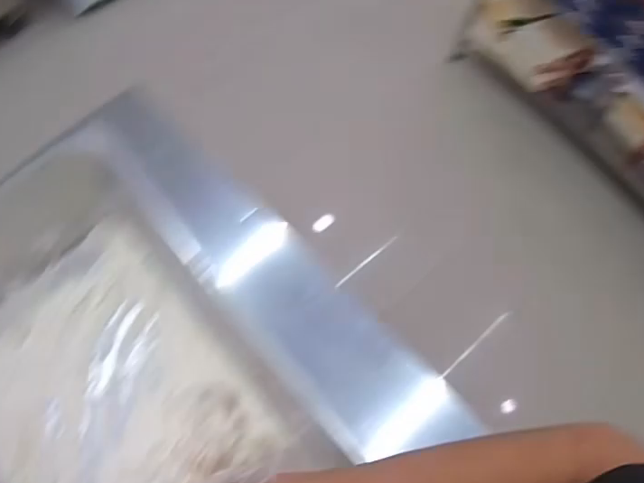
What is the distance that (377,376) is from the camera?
0.611m

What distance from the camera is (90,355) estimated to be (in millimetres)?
582

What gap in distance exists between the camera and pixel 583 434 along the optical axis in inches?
12.01

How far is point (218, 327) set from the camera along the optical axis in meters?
0.591

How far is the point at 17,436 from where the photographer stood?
0.520 m

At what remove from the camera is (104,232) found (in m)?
0.630

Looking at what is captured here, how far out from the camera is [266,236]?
0.682 metres

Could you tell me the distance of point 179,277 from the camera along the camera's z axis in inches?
24.06

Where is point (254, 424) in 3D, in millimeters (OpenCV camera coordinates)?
(-72, 182, 542)

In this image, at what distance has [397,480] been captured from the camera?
308 millimetres
